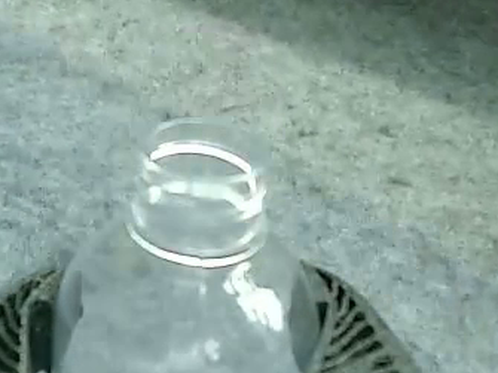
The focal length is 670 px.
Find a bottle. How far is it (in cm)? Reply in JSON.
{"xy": [186, 330], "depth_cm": 11.3}
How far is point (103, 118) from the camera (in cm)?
27.8
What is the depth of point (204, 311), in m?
0.114
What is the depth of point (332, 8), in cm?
34.2
